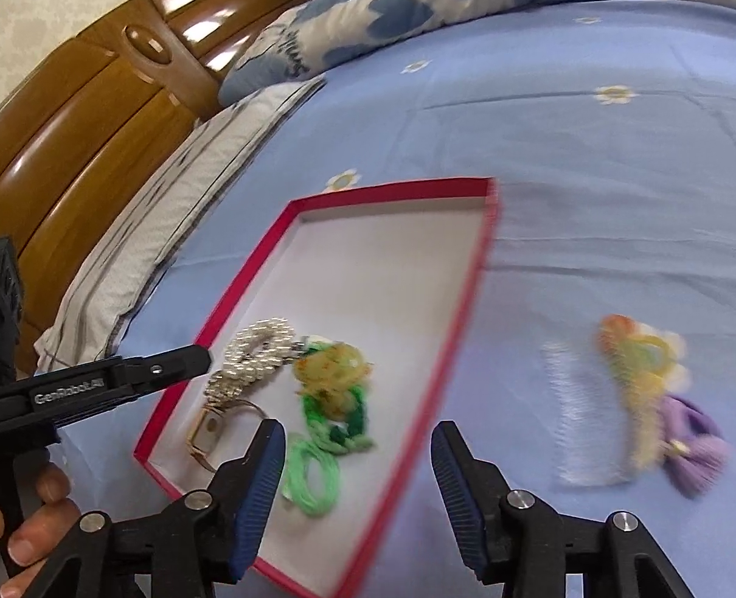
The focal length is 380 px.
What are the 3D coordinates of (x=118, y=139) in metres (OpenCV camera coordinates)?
(-0.629, -0.427, 0.742)

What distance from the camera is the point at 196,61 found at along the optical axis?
0.876 meters

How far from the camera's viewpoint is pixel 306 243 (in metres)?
0.352

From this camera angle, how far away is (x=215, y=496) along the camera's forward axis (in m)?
0.074

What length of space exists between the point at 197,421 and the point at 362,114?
0.454 meters

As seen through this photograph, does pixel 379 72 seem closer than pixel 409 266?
No

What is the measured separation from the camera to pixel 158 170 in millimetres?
785

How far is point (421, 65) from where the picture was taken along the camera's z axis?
53.0 cm

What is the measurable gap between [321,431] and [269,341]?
0.346 feet

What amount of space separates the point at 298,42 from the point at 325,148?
483 mm

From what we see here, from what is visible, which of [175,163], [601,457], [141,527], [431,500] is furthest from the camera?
[175,163]

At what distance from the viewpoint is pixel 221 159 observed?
0.592m

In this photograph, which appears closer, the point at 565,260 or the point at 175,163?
the point at 565,260

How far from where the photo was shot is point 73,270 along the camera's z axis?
27.08 inches

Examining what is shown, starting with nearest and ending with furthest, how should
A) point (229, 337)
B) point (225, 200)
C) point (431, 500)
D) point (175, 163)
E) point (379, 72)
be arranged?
point (431, 500), point (229, 337), point (225, 200), point (379, 72), point (175, 163)

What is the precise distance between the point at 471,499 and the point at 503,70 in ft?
1.647

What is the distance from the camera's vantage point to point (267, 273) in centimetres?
34.9

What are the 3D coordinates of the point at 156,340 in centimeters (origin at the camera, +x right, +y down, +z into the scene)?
(-24.9, 4.5, 39.1)

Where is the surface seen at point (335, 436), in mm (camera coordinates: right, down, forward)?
(-17, 74, 193)

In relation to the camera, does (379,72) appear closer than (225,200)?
No

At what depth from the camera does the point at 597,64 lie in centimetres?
32.7

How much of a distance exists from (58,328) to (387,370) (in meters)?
0.670

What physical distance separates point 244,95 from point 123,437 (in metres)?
0.829
